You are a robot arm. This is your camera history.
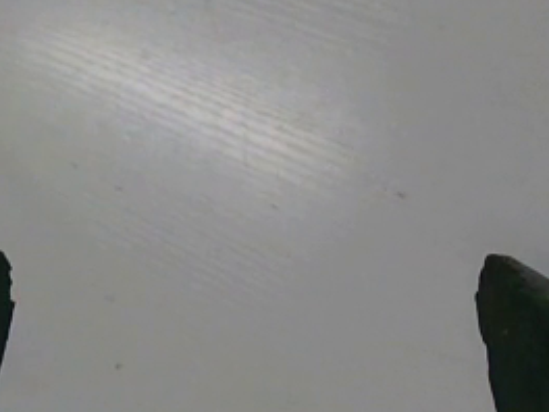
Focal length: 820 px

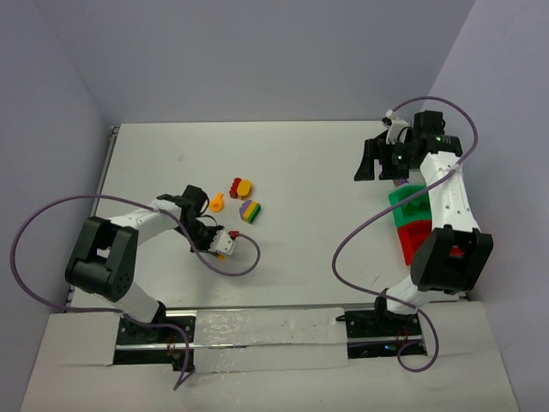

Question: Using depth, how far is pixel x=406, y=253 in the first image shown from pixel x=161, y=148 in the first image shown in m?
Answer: 0.122

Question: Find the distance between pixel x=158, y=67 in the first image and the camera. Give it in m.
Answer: 0.369

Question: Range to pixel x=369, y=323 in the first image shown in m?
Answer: 0.361

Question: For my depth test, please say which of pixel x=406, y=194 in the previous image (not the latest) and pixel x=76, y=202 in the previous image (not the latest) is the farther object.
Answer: pixel x=76, y=202 in the previous image (not the latest)

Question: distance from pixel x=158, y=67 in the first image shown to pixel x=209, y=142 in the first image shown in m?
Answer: 0.041

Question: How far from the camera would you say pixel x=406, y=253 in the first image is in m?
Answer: 0.346

